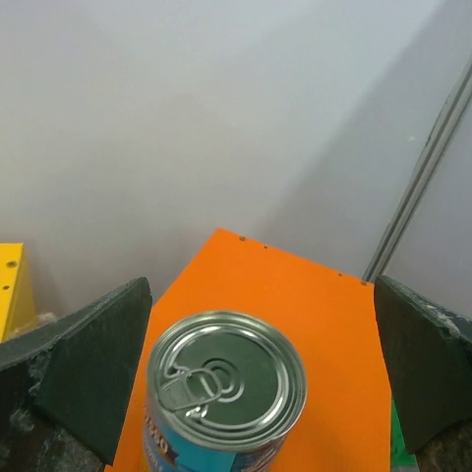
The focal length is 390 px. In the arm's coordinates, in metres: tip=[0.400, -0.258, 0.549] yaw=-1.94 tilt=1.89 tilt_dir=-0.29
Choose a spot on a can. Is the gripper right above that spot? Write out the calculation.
Can: at (226, 388)
Spot straight below the gripper: (224, 407)
Error right in the picture ≈ 0.000 m
Error up in the picture ≈ 0.011 m
Picture right, in the arm's axes = (cos(yaw), sin(yaw)) = (cos(-1.94), sin(-1.94)) = (-0.361, -0.933)
Picture up, in the arm's axes = (-sin(yaw), cos(yaw)) = (0.933, -0.361)
Move = error right * picture right + error up * picture up = 0.000 * (-0.361, -0.933) + 0.011 * (0.933, -0.361) = (0.010, -0.004) m
Goal = tip + move = (0.400, -0.258) + (0.010, -0.004) = (0.410, -0.262) m
Distance to move = sqrt(0.010^2 + (-0.004)^2) = 0.011 m
Lined up (within 0.02 m)? 0.011 < 0.02, so yes
